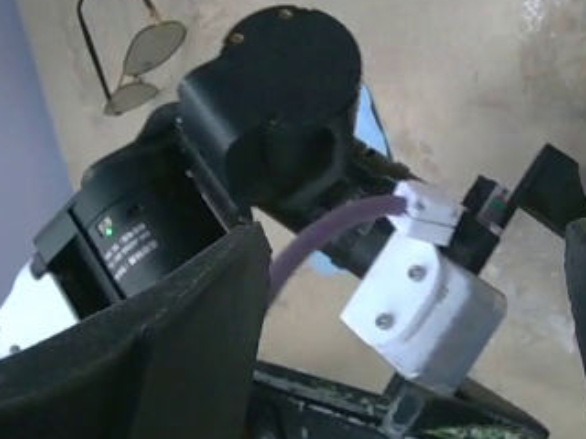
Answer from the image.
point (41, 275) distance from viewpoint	34.3 centimetres
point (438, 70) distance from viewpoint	44.0 centimetres
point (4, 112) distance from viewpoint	93.6 centimetres
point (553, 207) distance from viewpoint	30.5 centimetres
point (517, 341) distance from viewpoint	46.7 centimetres
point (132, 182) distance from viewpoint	32.8 centimetres
